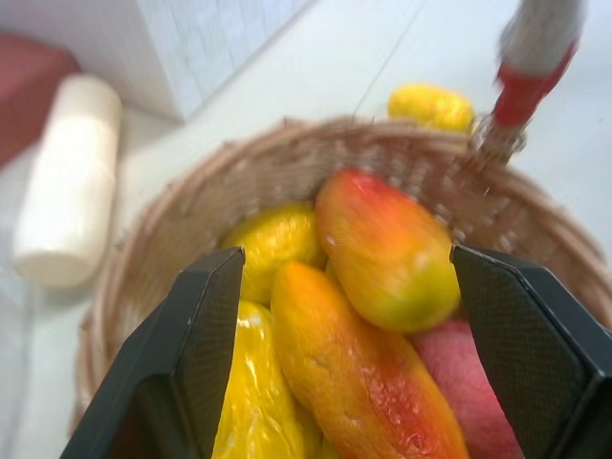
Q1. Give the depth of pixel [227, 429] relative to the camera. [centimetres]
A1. 15.8 centimetres

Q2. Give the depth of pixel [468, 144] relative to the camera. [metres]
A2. 0.176 metres

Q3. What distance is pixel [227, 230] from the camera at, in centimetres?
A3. 21.4 centimetres

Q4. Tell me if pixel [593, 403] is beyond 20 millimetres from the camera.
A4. yes

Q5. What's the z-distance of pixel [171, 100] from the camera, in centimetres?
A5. 35.1 centimetres

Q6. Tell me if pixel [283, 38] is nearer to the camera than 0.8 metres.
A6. yes

